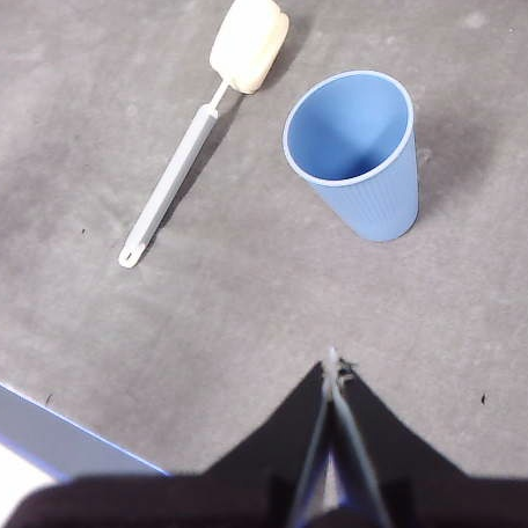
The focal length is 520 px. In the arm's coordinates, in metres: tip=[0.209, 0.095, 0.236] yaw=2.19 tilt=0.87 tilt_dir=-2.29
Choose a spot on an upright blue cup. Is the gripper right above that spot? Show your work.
Upright blue cup: pixel (359, 154)
Spot straight below the gripper: (422, 475)
Error right in the image: about -0.027 m
Error up in the image: about 0.223 m
Image right, in the arm's axes = (cos(yaw), sin(yaw)) = (cos(2.19), sin(2.19)) = (-0.580, 0.814)
Image up, in the arm's axes = (-sin(yaw), cos(yaw)) = (-0.814, -0.580)
Move = error right * image right + error up * image up = -0.027 * (-0.580, 0.814) + 0.223 * (-0.814, -0.580) = (-0.166, -0.151) m
Goal = tip + move = (0.209, 0.095) + (-0.166, -0.151) = (0.043, -0.056) m
Distance to move = sqrt((-0.166)^2 + (-0.151)^2) = 0.224 m
Lined up (within 0.02 m)? 0.224 >= 0.02, so no
